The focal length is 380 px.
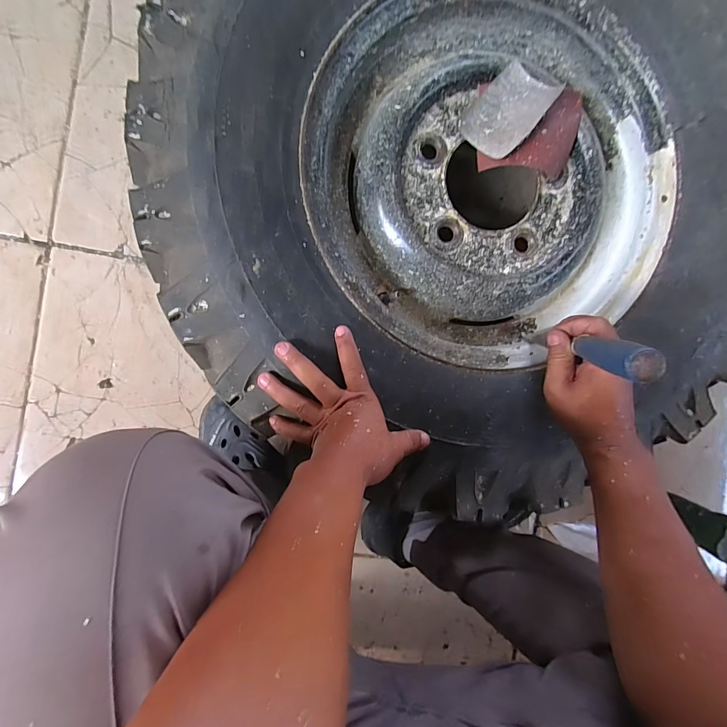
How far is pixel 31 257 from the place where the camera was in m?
0.531

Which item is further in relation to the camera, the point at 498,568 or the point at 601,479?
the point at 498,568

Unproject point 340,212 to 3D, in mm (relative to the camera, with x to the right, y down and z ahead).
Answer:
(-27, -180, 453)

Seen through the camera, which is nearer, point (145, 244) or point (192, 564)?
point (192, 564)

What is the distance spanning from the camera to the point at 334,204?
1.473ft

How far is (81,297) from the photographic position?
0.542m

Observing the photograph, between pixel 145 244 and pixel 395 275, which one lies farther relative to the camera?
pixel 395 275

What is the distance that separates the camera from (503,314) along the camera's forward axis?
475 millimetres

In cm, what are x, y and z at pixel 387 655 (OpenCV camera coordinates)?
(3.9, 47.7, 62.3)

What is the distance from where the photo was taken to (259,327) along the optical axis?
14.67 inches

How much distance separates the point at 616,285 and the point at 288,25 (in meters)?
0.461

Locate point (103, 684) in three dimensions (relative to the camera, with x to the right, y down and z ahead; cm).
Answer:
(-10.2, 12.5, 14.9)

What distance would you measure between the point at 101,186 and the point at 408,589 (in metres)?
0.769

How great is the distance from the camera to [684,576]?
10.73 inches

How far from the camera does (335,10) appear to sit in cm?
38.9

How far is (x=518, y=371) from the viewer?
0.444 metres

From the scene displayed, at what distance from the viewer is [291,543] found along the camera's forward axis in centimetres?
21.0

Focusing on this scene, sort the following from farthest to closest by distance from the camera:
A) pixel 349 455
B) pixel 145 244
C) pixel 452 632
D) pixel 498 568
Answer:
1. pixel 452 632
2. pixel 498 568
3. pixel 145 244
4. pixel 349 455

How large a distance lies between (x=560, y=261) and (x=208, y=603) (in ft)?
1.564

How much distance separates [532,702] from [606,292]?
1.430ft

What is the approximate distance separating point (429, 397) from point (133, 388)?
1.424ft

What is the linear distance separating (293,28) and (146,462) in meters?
0.420

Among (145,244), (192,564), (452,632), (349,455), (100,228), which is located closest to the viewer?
(192,564)
